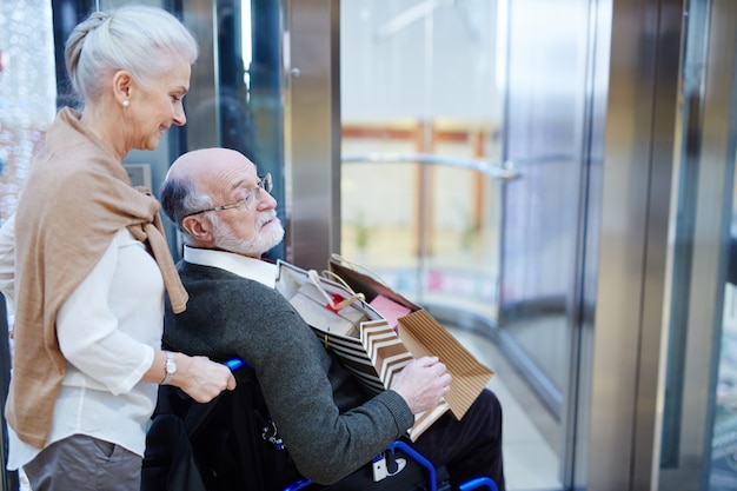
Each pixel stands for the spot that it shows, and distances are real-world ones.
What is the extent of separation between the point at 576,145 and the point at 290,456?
1531mm

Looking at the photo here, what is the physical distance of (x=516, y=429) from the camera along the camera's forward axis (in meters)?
3.03

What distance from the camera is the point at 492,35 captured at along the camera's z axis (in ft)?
13.1

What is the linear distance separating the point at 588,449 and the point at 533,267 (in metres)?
1.31

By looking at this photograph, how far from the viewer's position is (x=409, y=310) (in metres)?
1.66

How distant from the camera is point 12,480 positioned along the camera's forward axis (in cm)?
183

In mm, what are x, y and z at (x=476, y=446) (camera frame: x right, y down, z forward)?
(267, 498, 1763)

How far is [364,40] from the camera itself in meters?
4.30

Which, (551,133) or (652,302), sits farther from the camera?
(551,133)

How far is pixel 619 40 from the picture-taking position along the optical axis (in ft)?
6.82

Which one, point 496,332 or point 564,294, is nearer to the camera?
point 564,294

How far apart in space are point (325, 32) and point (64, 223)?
3.46 ft

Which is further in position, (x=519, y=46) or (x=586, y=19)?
(x=519, y=46)

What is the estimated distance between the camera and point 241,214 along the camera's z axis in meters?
1.49

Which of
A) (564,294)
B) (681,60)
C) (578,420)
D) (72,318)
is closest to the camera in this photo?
(72,318)

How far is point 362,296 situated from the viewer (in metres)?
1.50

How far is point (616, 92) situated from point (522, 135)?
151 centimetres

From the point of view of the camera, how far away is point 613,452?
7.61ft

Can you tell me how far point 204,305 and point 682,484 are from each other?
5.66 ft

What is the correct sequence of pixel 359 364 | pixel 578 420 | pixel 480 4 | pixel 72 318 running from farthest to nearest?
pixel 480 4
pixel 578 420
pixel 359 364
pixel 72 318

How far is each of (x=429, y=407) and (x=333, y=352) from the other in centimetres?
24

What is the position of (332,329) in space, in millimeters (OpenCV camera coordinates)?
(-77, 180, 1533)

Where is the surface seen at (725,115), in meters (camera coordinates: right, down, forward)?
(1.02, -0.37, 2.04)
